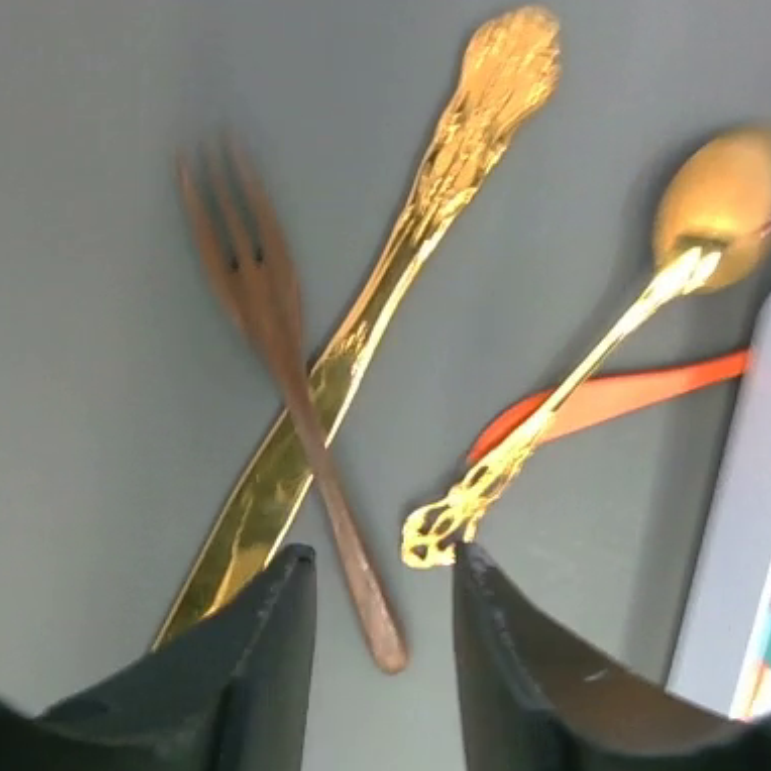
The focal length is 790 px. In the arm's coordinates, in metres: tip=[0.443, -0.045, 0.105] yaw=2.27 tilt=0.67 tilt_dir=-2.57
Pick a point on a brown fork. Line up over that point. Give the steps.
Brown fork: at (251, 271)
Where the gripper would land: (354, 463)
Gap right in the picture ≈ -0.028 m
Gap up in the picture ≈ 0.056 m
Picture right, in the arm's axes = (cos(yaw), sin(yaw)) = (cos(2.27), sin(2.27)) = (-0.644, 0.765)
Picture up, in the arm's axes = (-sin(yaw), cos(yaw)) = (-0.765, -0.644)
Move = gap right · picture right + gap up · picture up = -0.028 · (-0.644, 0.765) + 0.056 · (-0.765, -0.644) = (-0.025, -0.057) m
New position = tip + move = (0.443, -0.045) + (-0.025, -0.057) = (0.418, -0.102) m
Length of the move = √((-0.025)² + (-0.057)²) = 0.062 m
Lined up before moving (within 0.02 m)? 0.062 ≥ 0.02, so no
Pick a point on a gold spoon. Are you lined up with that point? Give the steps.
Gold spoon: at (717, 214)
Where the gripper would land: (354, 463)
Gap right in the picture ≈ 0.102 m
Gap up in the picture ≈ 0.071 m
Picture right, in the arm's axes = (cos(yaw), sin(yaw)) = (cos(2.27), sin(2.27)) = (-0.644, 0.765)
Picture up, in the arm's axes = (-sin(yaw), cos(yaw)) = (-0.765, -0.644)
Move = gap right · picture right + gap up · picture up = 0.102 · (-0.644, 0.765) + 0.071 · (-0.765, -0.644) = (-0.120, 0.032) m
New position = tip + move = (0.443, -0.045) + (-0.120, 0.032) = (0.323, -0.013) m
Length of the move = √((-0.120)² + 0.032²) = 0.124 m
Lined up (within 0.02 m)? 0.124 ≥ 0.02, so no
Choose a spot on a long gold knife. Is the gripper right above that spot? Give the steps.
Long gold knife: at (511, 55)
Where the gripper would land: (354, 463)
Gap right in the picture ≈ 0.044 m
Gap up in the picture ≈ 0.112 m
Picture right, in the arm's axes = (cos(yaw), sin(yaw)) = (cos(2.27), sin(2.27)) = (-0.644, 0.765)
Picture up, in the arm's axes = (-sin(yaw), cos(yaw)) = (-0.765, -0.644)
Move = gap right · picture right + gap up · picture up = 0.044 · (-0.644, 0.765) + 0.112 · (-0.765, -0.644) = (-0.114, -0.038) m
New position = tip + move = (0.443, -0.045) + (-0.114, -0.038) = (0.329, -0.083) m
Length of the move = √((-0.114)² + (-0.038)²) = 0.120 m
Lined up (within 0.02 m)? 0.120 ≥ 0.02, so no
